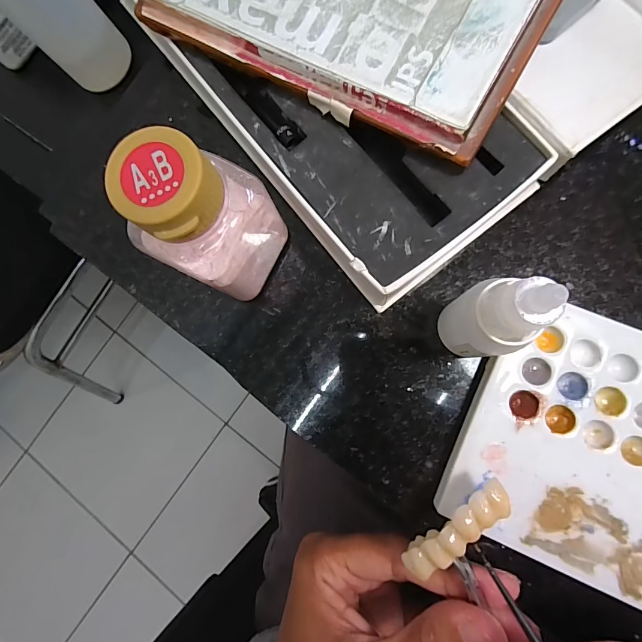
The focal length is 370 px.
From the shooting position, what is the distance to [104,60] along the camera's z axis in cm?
25.5

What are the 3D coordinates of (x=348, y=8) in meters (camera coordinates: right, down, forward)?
(0.010, -0.116, 0.136)

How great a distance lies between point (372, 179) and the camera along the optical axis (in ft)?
0.481

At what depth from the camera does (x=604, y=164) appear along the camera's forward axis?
6.21 inches

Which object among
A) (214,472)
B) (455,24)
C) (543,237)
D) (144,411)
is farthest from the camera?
(144,411)

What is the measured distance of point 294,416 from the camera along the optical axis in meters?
0.161

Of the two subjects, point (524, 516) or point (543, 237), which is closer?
point (524, 516)

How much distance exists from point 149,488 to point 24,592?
15.60 inches

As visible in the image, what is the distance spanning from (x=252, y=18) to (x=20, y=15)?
7.20 inches

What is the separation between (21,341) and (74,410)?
56.3 cm

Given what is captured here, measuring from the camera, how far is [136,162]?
0.103 meters

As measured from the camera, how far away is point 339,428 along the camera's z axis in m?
0.158

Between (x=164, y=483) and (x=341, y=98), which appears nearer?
(x=341, y=98)

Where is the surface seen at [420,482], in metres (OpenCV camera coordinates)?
(0.041, 0.066, 0.151)

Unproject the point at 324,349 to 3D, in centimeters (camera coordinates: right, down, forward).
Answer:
(0.1, 1.3, 16.3)

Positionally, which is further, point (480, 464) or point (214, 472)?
point (214, 472)

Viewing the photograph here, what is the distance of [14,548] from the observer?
3.472 ft

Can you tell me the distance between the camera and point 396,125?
13.7cm

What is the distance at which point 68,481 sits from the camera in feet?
3.564

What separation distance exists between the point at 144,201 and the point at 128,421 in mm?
1296

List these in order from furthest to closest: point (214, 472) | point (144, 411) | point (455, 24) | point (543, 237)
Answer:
point (144, 411)
point (214, 472)
point (543, 237)
point (455, 24)

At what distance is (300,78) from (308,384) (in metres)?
0.124

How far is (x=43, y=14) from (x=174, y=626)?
660 millimetres
